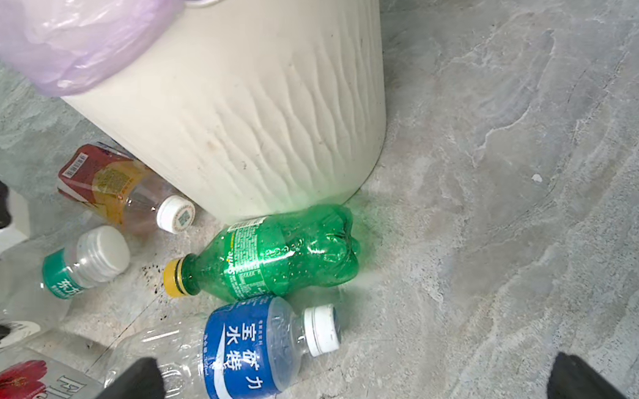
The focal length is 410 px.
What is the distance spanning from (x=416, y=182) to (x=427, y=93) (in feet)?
0.334

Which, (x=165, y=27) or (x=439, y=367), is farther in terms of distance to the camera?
(x=439, y=367)

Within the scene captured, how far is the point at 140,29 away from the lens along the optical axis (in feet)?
0.554

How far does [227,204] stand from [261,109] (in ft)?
0.392

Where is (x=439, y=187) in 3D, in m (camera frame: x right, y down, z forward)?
(0.113, -0.011, 0.377)

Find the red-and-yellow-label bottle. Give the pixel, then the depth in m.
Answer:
[109, 183], 0.394 m

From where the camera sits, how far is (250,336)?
29.8 centimetres

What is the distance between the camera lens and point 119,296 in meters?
0.411

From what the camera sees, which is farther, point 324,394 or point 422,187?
point 422,187

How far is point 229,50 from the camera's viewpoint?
199mm

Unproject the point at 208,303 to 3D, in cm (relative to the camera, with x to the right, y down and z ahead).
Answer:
(-9.5, 8.3, 38.7)

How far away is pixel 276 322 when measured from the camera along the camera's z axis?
1.002ft

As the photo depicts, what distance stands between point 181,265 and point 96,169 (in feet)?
0.428

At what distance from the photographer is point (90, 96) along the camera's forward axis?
0.218 meters

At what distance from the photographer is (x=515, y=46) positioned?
0.422 meters

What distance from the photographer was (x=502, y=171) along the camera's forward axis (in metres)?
0.368

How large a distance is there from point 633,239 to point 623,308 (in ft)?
0.177

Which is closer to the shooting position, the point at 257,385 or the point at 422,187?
the point at 257,385
